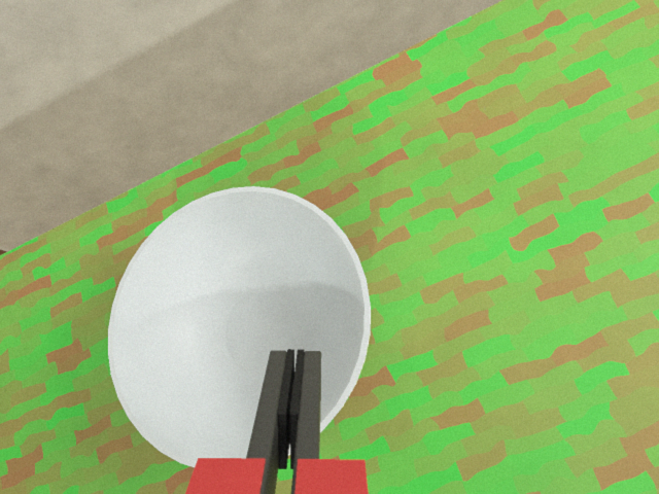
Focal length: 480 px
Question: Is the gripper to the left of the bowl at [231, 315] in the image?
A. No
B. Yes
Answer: A. No

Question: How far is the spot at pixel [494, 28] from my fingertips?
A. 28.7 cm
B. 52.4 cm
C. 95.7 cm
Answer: A. 28.7 cm

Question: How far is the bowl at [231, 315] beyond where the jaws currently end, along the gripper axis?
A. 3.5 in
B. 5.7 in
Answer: B. 5.7 in

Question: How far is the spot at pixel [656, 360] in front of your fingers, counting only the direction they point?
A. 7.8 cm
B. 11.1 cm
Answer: A. 7.8 cm

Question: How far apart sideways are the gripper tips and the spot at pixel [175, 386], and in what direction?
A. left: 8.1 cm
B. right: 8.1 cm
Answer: A. left: 8.1 cm

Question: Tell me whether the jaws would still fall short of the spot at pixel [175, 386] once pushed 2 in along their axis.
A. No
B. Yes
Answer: B. Yes

